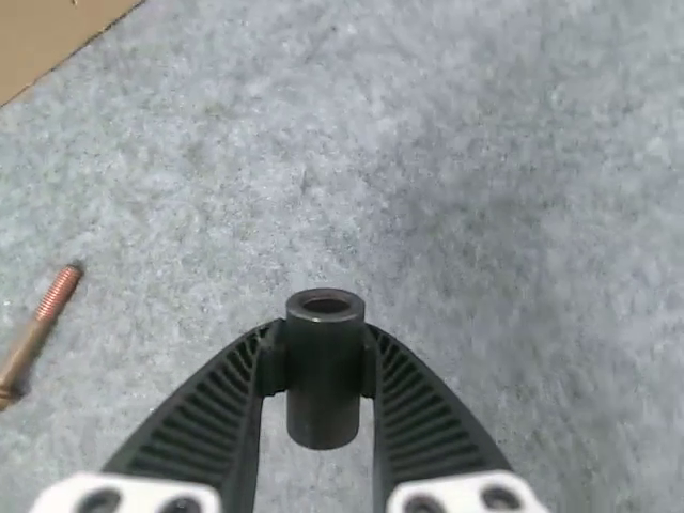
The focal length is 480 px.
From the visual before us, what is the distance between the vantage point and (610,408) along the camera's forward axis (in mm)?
192

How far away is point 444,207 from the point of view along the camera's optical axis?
0.722ft

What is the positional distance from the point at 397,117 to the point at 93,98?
0.168m

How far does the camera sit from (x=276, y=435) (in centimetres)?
21.2

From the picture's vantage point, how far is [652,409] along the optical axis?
0.189 meters

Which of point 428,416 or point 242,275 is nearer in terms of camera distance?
point 428,416

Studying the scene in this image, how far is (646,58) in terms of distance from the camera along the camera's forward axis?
21.9cm

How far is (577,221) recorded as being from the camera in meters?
0.210

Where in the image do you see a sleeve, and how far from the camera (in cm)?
[324,402], 12.3 cm

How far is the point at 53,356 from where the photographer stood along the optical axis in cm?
23.7

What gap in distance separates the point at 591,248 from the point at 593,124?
0.057 metres

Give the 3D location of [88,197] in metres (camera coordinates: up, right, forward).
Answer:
(0.031, -0.138, 0.253)

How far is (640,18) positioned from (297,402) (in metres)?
0.231

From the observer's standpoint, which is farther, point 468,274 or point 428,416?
point 468,274

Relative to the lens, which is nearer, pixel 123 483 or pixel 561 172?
pixel 123 483

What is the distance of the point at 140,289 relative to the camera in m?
0.237

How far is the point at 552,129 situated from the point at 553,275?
67mm

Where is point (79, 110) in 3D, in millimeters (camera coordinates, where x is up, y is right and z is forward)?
(80, -150, 266)
